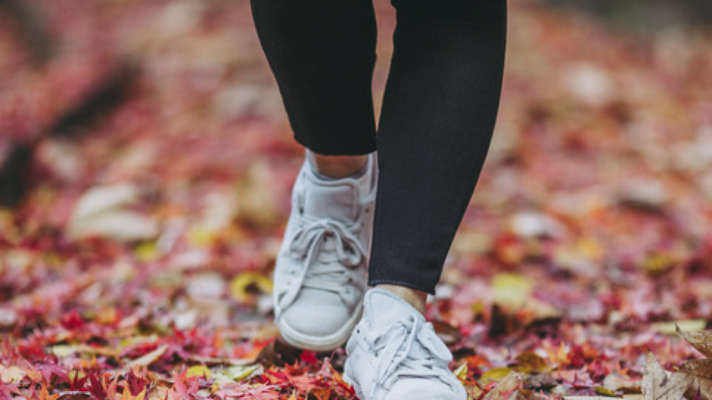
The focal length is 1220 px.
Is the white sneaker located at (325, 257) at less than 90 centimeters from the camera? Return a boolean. false
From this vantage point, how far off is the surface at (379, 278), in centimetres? 103.4
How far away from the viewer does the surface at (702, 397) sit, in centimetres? 102.6
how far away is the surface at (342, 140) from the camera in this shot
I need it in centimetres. 109.0
